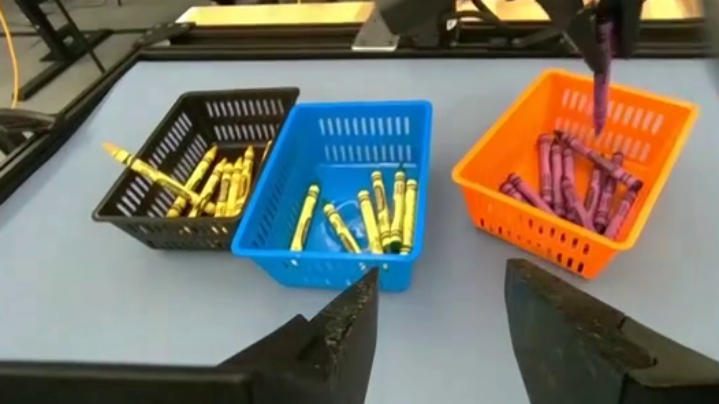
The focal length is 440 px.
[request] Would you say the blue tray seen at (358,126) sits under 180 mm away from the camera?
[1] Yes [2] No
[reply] 2
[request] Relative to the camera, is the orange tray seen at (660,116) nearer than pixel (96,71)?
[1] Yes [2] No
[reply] 1
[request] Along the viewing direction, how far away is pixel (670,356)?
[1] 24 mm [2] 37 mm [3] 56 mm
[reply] 3
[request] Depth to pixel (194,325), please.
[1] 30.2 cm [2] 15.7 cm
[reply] 1
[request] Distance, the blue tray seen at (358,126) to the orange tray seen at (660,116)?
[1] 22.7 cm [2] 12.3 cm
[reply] 1
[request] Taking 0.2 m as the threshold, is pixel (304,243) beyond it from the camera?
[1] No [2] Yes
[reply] 2
